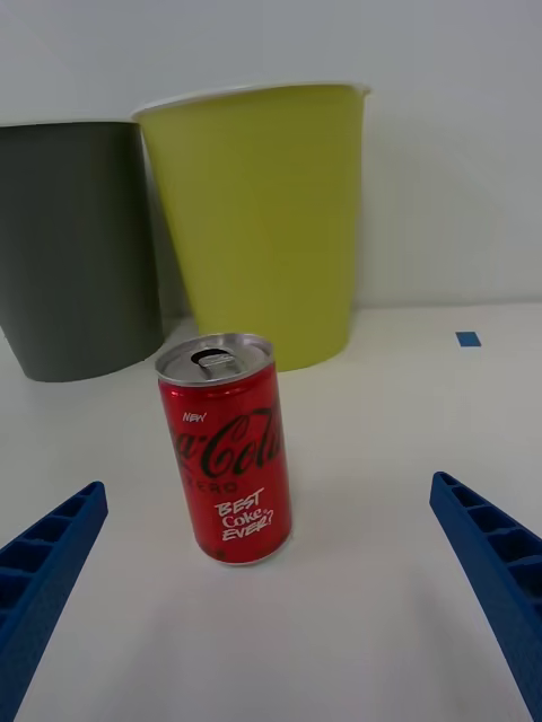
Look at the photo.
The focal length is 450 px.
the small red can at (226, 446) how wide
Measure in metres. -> 0.05
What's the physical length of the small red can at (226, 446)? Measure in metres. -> 0.11
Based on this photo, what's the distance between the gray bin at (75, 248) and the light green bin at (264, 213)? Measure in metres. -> 0.17
